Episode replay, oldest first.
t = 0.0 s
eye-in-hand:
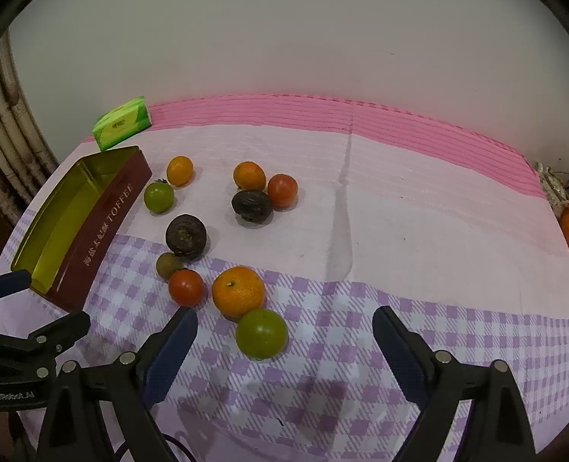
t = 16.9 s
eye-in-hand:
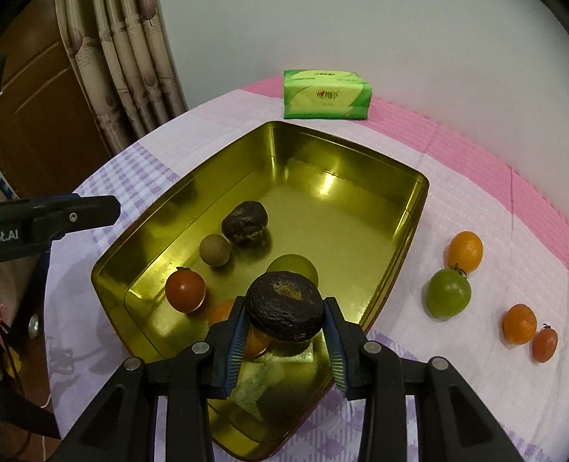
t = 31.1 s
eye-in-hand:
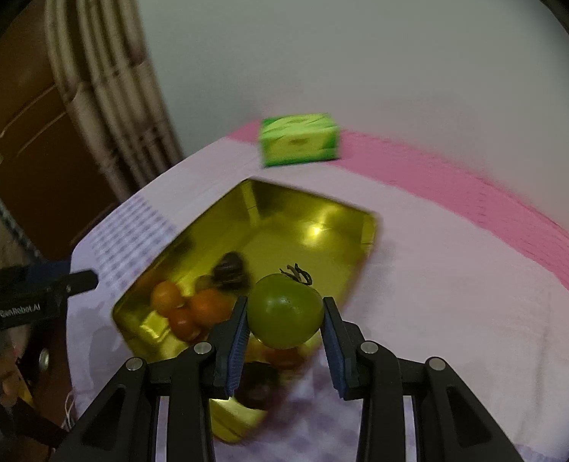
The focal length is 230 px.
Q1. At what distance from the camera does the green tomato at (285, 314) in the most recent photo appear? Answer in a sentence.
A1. The green tomato at (285, 314) in the most recent photo is at a depth of 95 millimeters.

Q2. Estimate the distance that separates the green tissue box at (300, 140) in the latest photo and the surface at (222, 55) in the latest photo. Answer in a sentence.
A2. The 3D distance between the green tissue box at (300, 140) in the latest photo and the surface at (222, 55) in the latest photo comes to 452 millimeters.

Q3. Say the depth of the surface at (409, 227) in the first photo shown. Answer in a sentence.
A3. Looking through the camera, the surface at (409, 227) in the first photo shown is about 223 millimeters away.

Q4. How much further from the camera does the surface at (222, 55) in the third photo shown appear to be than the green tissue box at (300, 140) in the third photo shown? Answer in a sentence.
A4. The surface at (222, 55) in the third photo shown is more remote from the camera than the green tissue box at (300, 140) in the third photo shown by 166 millimeters.

